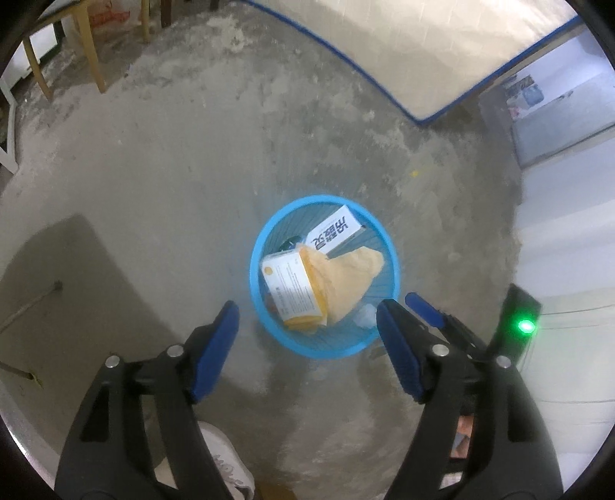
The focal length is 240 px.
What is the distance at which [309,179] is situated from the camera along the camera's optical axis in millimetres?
621

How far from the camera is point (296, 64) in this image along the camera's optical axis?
71.0 centimetres

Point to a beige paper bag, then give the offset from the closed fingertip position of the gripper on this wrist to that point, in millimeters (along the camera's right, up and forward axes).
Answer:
(350,281), offset (65, -21, 230)

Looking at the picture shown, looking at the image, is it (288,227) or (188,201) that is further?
(188,201)

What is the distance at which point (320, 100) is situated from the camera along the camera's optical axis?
0.702 meters

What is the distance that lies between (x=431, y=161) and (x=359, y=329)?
79.6 centimetres

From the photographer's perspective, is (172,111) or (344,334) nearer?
(344,334)

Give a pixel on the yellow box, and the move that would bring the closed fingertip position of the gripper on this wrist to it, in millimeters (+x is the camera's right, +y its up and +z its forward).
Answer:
(294,292), offset (-21, -38, 227)

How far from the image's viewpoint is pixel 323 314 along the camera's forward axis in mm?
360

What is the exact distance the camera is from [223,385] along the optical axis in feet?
1.462

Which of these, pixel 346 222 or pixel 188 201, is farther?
pixel 188 201

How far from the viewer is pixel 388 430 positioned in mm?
552

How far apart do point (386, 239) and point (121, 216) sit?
58.6 centimetres

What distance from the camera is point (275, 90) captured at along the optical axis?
65.0cm

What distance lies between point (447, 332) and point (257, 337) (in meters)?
0.399

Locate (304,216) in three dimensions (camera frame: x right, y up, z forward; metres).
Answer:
(-0.007, 0.047, 0.384)

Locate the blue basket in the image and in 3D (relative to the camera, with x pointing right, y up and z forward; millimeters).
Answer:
[325,277], at (26, -49, 361)

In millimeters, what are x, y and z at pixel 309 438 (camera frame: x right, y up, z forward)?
(4, -512, 476)

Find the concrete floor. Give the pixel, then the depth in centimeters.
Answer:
(154, 173), 48.0 centimeters

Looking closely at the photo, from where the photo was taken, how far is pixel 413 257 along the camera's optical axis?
0.695 metres

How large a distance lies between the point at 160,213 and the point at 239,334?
332mm
